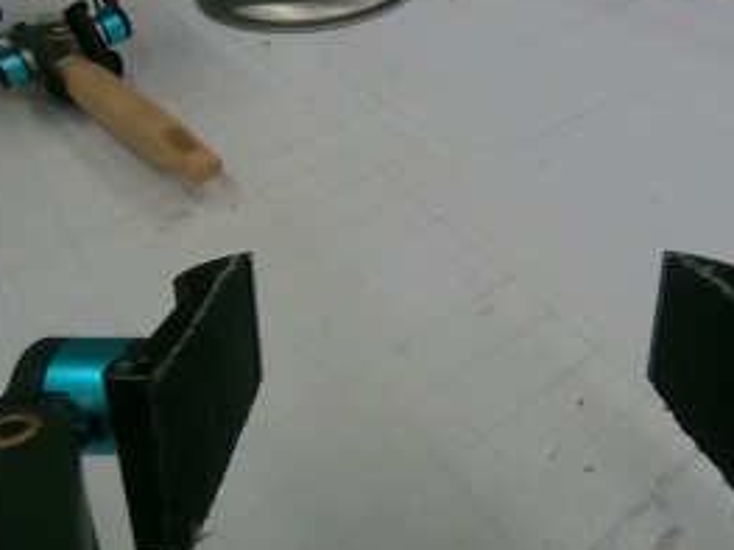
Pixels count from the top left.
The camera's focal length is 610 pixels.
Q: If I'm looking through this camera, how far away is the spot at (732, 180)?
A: 23.8 centimetres
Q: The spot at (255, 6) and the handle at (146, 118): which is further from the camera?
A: the spot at (255, 6)
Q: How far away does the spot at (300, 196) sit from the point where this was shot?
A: 25.2 centimetres
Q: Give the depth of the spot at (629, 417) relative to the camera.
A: 17.1 centimetres
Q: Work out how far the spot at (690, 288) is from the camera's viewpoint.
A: 8.9 centimetres
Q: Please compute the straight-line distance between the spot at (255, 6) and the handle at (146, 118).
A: 14.6 centimetres
